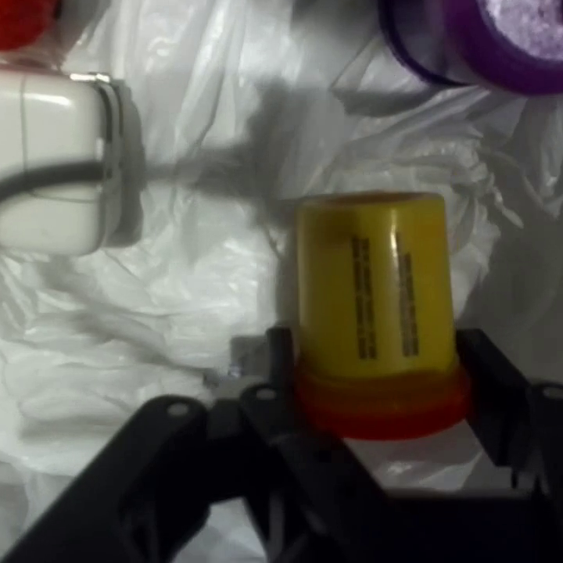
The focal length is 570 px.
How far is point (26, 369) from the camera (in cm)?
18.5
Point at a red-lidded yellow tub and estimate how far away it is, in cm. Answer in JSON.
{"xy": [378, 290], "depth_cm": 13.4}
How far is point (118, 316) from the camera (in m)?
0.18
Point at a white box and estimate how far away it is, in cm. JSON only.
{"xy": [58, 117], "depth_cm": 13.5}
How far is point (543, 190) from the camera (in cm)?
16.8
